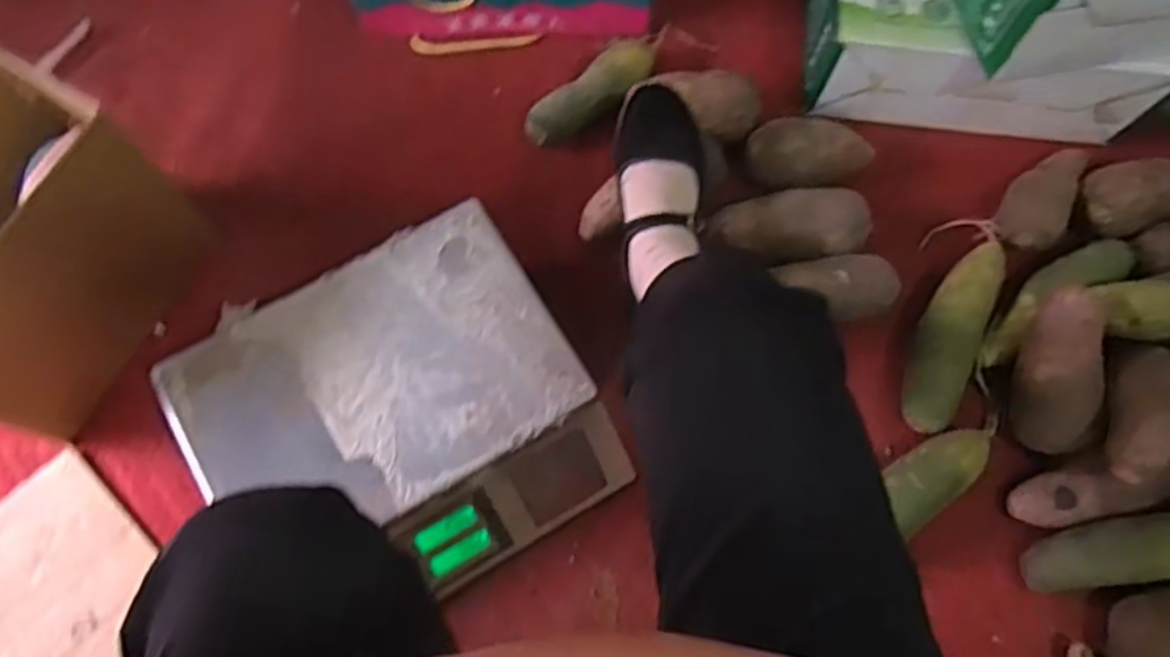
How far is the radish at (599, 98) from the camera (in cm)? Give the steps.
Endpoints: (529, 140), (656, 41)
Real size ≈ 18.0 cm
Size in pixels = √((656 − 529)² + (140 − 41)²) = 161 px
Focal length ≈ 810 px
Depth = focal length × real size / size in pixels = 810 × 18.0 / 161 = 90.6 cm
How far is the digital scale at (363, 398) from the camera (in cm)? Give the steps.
Endpoints: (204, 500), (537, 291)
Real size ≈ 36.8 cm
Size in pixels = √((537 − 204)² + (500 − 291)²) = 393 px
Depth = focal length × real size / size in pixels = 810 × 36.8 / 393 = 75.8 cm
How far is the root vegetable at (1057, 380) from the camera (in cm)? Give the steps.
Endpoints: (1069, 286), (1051, 454)
Real size ≈ 15.7 cm
Size in pixels = √((1069 − 1051)² + (454 − 286)²) = 169 px
Depth = focal length × real size / size in pixels = 810 × 15.7 / 169 = 75.2 cm
